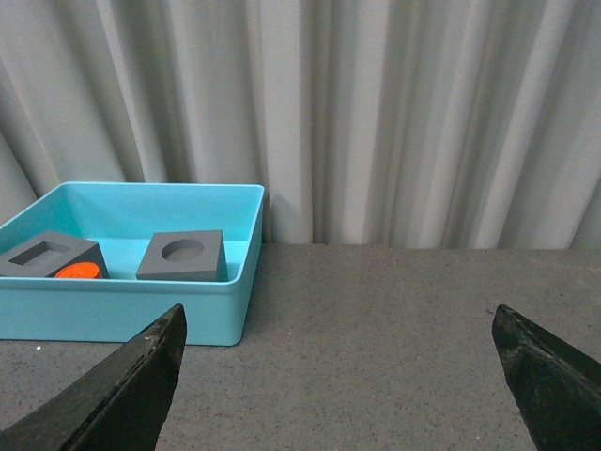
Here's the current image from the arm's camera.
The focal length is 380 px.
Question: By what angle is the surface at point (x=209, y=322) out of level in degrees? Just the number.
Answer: 85

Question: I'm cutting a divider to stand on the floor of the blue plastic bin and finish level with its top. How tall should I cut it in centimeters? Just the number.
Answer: 9.8

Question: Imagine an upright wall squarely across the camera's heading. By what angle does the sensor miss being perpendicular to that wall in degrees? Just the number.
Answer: 60

